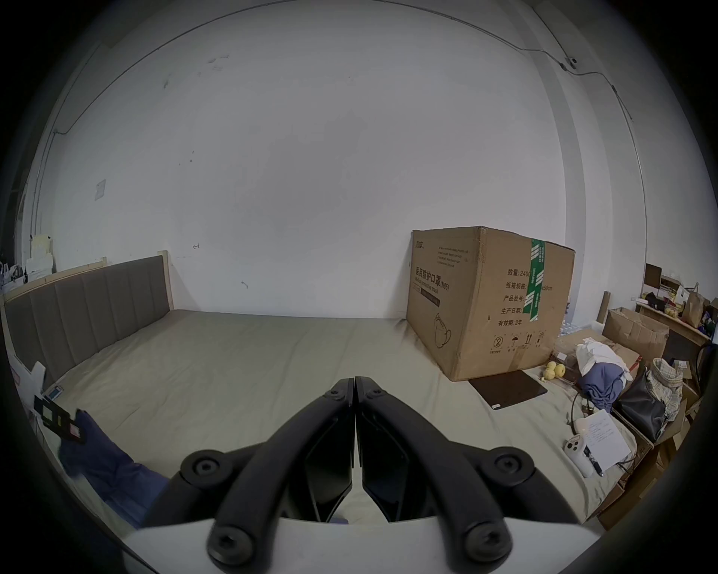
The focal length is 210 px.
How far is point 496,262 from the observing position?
535 mm

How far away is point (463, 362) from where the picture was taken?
1.993 ft

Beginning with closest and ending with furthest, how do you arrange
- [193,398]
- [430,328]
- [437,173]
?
[193,398]
[430,328]
[437,173]

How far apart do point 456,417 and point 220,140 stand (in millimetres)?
1674

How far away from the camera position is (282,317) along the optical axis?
1.087 m

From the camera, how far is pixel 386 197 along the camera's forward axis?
1057 millimetres

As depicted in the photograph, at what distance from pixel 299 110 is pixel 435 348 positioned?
1393mm

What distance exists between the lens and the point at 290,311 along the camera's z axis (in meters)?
1.147

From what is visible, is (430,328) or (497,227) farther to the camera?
(497,227)

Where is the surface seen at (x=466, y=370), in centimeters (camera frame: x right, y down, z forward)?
(35.7, 27.4, 61.5)

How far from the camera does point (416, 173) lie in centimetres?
103.6

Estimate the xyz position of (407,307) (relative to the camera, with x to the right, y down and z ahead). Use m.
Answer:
(0.274, 0.112, 1.189)

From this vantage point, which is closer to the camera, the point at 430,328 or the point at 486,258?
the point at 486,258

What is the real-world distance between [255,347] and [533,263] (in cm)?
105.5

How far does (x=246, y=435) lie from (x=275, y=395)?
0.525 feet

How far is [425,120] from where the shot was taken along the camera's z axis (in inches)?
37.73

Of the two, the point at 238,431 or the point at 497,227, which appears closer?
the point at 238,431

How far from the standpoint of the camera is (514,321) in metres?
0.584

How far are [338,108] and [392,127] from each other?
0.322m

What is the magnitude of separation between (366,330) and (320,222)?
1.940 feet

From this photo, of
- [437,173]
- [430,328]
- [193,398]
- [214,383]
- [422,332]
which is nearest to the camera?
[193,398]

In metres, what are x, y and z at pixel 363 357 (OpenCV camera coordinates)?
(0.016, 0.259, 0.765)

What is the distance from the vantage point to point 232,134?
87.8cm
